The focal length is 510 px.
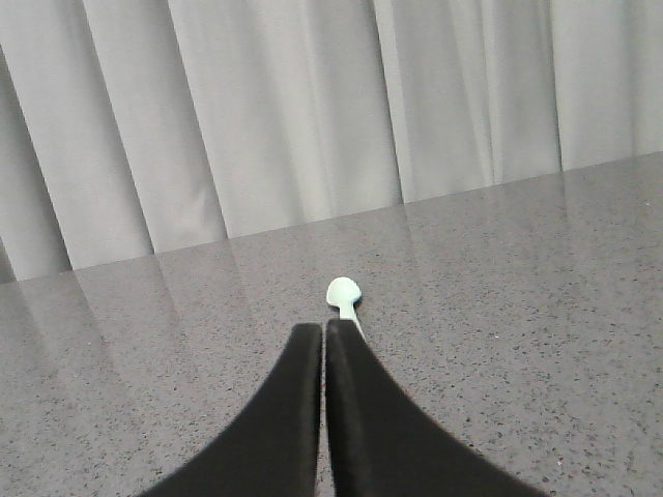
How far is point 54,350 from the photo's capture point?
1.758 ft

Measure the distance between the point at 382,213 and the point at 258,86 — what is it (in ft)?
0.846

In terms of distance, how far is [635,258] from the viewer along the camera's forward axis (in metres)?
0.443

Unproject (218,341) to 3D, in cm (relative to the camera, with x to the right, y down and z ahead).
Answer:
(-9.1, 10.4, 46.8)

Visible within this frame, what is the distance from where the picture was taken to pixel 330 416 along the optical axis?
0.099m

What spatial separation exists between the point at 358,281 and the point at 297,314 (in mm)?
79

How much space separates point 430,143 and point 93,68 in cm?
49.5

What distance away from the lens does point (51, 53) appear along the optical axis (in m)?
0.730

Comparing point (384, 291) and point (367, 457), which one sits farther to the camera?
point (384, 291)

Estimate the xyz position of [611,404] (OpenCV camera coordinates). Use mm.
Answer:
(163, 98, 287)

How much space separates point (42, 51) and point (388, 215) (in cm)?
54.0

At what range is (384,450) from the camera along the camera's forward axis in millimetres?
69

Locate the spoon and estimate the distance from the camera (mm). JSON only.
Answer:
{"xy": [342, 295], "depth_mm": 475}

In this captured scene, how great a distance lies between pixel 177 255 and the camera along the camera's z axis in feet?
2.540

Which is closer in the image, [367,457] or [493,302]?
[367,457]

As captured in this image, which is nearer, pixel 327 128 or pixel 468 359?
pixel 468 359

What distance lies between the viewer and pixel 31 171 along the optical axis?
0.806 m

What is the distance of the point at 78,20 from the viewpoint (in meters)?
0.722
